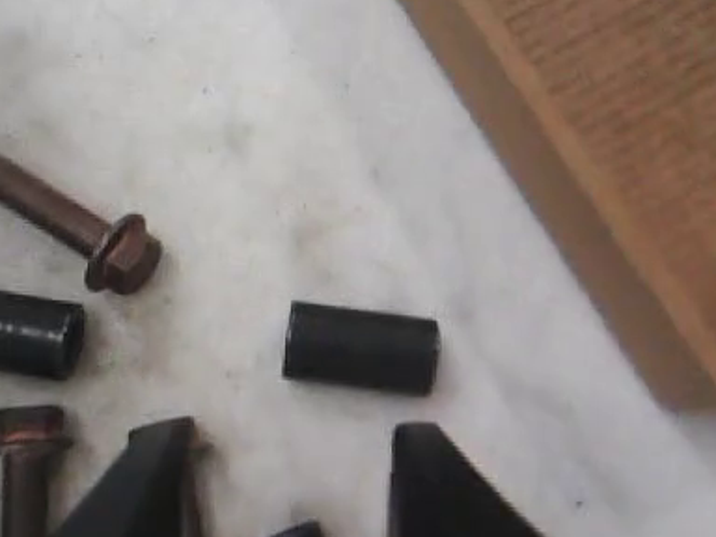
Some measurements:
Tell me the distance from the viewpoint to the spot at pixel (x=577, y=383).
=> About 8.6 inches.
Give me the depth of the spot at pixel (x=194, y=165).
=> 8.8 inches.
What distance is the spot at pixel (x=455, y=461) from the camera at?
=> The depth is 4.1 inches.
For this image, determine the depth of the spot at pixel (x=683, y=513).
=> About 8.5 inches from the camera.
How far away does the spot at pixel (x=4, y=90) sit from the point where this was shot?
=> Somewhere near 8.8 inches.
